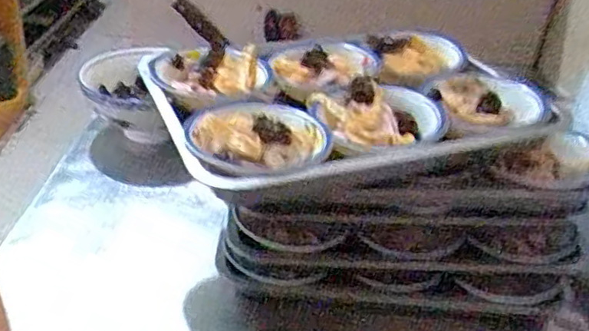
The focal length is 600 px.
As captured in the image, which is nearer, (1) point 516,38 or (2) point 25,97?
(1) point 516,38

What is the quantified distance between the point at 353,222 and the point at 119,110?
15.72 inches

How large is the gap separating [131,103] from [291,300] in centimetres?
35.8

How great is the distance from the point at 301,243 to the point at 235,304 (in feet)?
0.342

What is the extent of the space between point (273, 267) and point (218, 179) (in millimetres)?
188

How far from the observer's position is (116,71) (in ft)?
2.981

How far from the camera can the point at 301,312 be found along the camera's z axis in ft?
2.095

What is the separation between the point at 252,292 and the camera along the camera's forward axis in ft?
2.087

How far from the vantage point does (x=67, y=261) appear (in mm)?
743

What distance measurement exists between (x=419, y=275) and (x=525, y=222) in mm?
119

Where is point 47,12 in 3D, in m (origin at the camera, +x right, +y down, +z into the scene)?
(-1.064, -0.656, 2.556)

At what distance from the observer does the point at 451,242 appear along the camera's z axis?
2.015ft

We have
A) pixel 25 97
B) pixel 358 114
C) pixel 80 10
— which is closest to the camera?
pixel 358 114

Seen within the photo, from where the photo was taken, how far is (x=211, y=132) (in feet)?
1.722

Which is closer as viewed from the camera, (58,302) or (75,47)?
(58,302)

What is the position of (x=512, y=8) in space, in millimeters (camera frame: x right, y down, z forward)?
(397, -285, 1102)

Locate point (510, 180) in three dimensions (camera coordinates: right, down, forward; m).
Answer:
(0.204, 0.014, 0.571)

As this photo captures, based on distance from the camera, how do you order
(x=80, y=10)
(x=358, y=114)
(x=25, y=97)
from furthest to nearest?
(x=80, y=10), (x=25, y=97), (x=358, y=114)

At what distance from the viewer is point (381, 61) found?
0.687 m

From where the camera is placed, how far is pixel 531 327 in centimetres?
63.8

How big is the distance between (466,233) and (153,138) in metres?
0.456

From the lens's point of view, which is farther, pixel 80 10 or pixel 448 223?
pixel 80 10

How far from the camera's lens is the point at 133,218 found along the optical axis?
0.770 m
